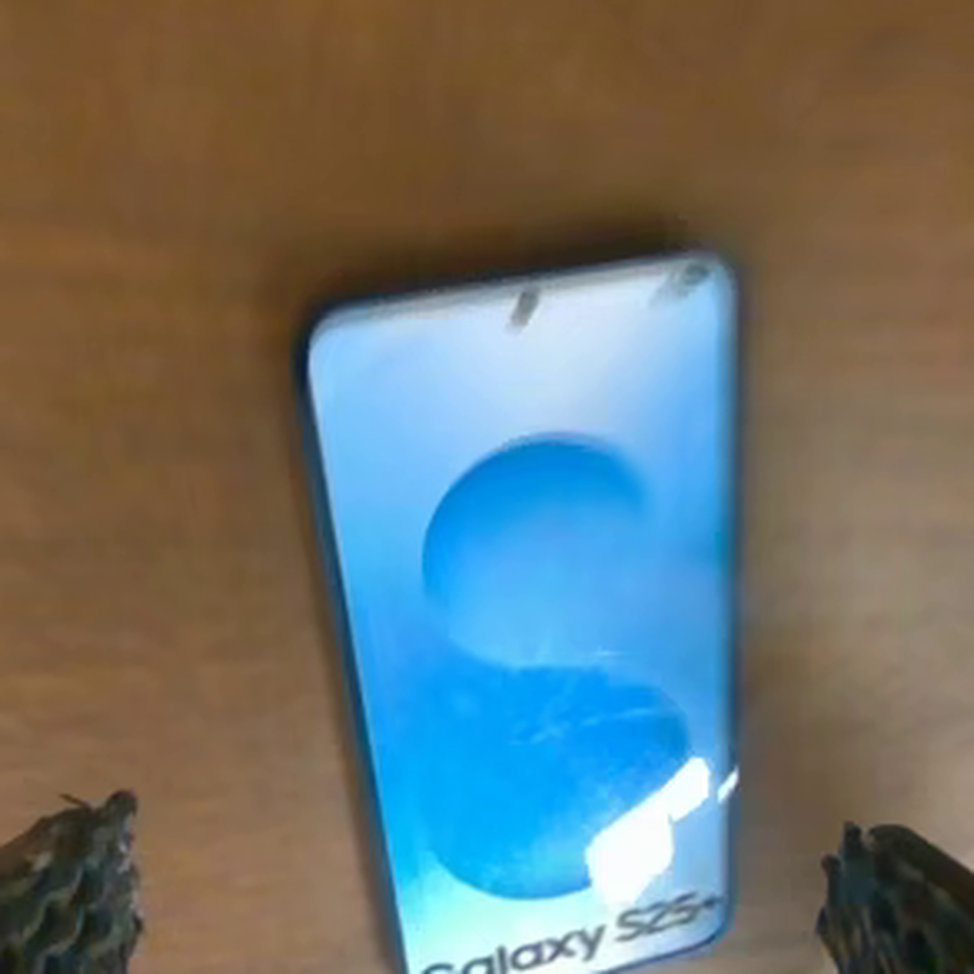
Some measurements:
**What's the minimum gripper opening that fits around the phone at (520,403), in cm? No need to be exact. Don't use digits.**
seven centimetres

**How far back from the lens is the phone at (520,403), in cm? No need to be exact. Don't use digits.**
eighteen centimetres

